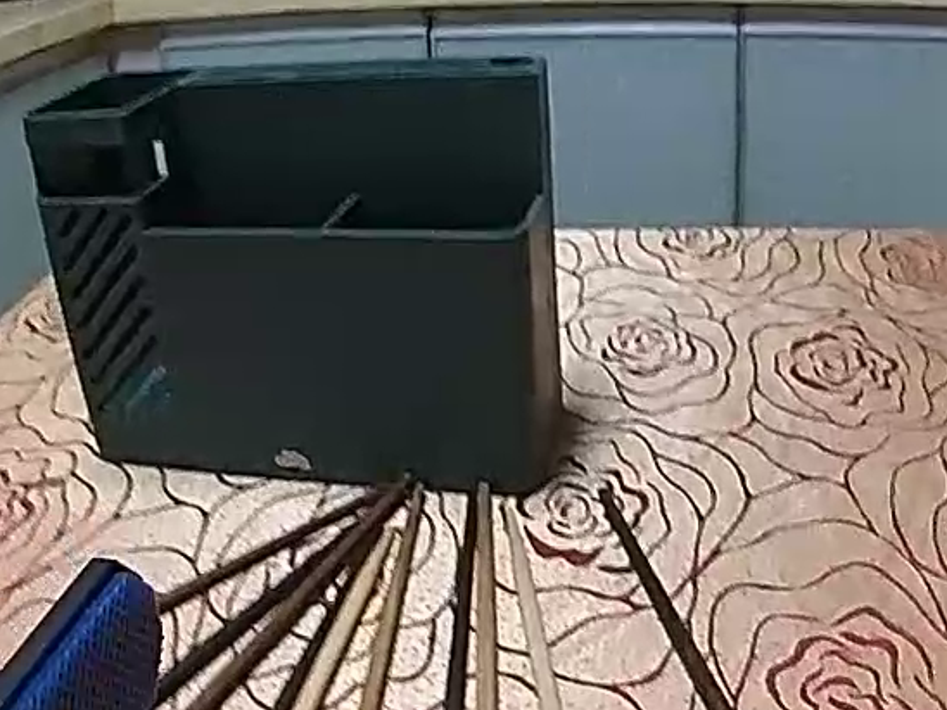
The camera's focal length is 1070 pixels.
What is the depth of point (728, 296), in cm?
60.0
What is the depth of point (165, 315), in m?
0.412
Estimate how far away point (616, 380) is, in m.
0.515
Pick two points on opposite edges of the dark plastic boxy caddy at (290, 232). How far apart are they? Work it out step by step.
Physical size ≈ 16.7 cm
Endpoints: (283, 68), (302, 472)
Size in pixels = √((302 - 283)² + (472 - 68)²) = 404 px
